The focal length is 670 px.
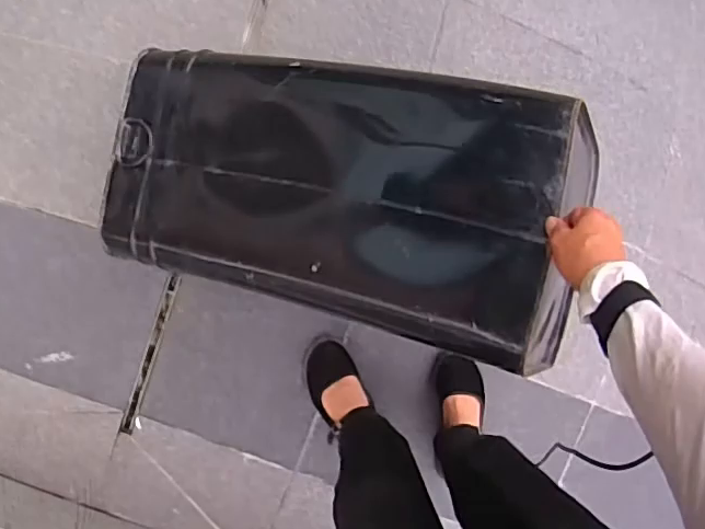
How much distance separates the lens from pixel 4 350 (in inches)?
42.05

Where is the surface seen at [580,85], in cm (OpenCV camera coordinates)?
(43.5, -32.5, 116.1)

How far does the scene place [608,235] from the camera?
55.2cm

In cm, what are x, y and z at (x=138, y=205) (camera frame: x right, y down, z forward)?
(-26.7, -7.6, 81.9)

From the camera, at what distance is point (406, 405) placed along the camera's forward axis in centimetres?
112.2

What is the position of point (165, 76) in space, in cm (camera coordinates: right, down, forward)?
(-22.8, -24.6, 82.0)

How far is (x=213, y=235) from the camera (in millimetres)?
790

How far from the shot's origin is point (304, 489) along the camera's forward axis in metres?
1.137

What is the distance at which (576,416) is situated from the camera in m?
1.211

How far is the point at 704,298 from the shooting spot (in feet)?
4.071

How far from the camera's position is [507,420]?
113.9cm

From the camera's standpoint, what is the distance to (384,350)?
45.10 inches
